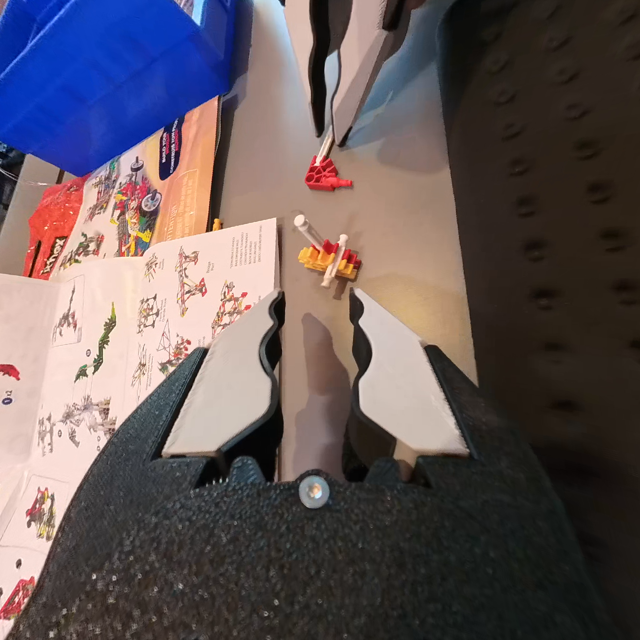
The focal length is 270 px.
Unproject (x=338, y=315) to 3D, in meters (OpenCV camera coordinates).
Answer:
(0.012, -0.003, 0.168)

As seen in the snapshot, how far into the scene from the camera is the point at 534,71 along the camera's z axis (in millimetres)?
132

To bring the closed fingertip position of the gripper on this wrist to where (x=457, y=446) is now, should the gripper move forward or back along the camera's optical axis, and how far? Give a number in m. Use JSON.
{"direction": "back", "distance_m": 0.089}

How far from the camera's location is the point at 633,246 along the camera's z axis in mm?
102

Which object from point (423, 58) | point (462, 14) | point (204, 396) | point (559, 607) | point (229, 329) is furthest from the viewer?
point (423, 58)

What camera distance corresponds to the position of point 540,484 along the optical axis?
0.056 meters

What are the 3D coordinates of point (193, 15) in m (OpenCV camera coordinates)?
(-0.106, -0.254, 0.225)

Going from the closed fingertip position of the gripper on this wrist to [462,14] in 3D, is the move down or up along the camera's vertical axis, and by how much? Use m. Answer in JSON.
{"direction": "up", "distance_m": 0.164}

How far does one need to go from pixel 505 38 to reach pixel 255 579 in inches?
9.49

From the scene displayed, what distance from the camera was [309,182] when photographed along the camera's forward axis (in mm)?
194

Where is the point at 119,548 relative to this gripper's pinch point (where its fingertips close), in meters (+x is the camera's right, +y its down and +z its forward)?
(-0.033, 0.054, -0.107)

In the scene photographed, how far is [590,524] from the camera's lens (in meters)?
0.090

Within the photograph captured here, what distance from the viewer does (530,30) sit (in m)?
0.138

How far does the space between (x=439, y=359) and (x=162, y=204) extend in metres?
0.277

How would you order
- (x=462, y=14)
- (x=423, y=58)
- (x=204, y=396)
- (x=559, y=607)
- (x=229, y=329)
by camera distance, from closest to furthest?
(x=559, y=607), (x=204, y=396), (x=229, y=329), (x=462, y=14), (x=423, y=58)

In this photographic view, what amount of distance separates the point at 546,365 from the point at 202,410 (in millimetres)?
124

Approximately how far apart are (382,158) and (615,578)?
0.219m

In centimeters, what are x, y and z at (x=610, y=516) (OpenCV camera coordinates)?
(9.6, 6.5, 8.8)

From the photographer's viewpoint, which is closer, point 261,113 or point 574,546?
point 574,546

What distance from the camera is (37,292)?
28.7 cm

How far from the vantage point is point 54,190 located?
1.276 feet

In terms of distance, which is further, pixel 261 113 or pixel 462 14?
pixel 261 113

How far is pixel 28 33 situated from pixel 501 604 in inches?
25.55

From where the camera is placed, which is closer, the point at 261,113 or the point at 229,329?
the point at 229,329

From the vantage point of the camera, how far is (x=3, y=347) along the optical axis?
10.45 inches

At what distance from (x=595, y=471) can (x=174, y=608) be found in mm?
128

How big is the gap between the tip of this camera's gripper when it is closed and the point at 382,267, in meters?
0.043
